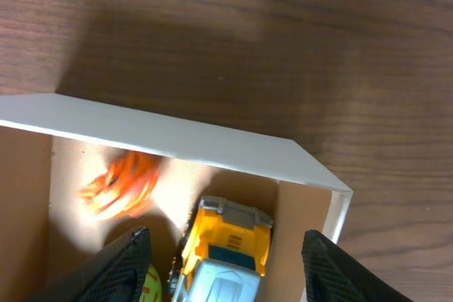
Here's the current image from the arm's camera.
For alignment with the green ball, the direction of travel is left.
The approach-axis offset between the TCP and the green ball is 7 cm.
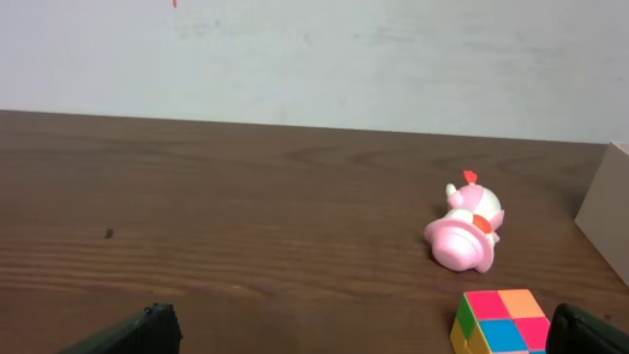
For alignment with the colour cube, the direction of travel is right.
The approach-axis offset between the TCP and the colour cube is 11 cm.
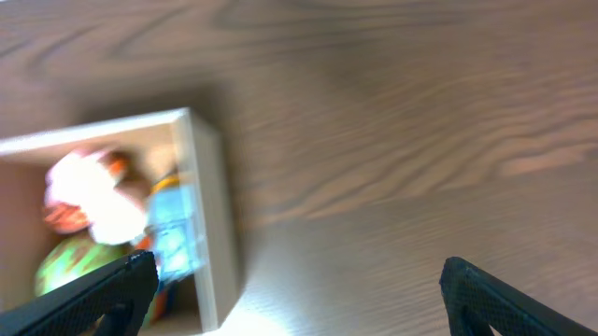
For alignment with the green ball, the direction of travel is left.
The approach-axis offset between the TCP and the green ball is 16 cm.
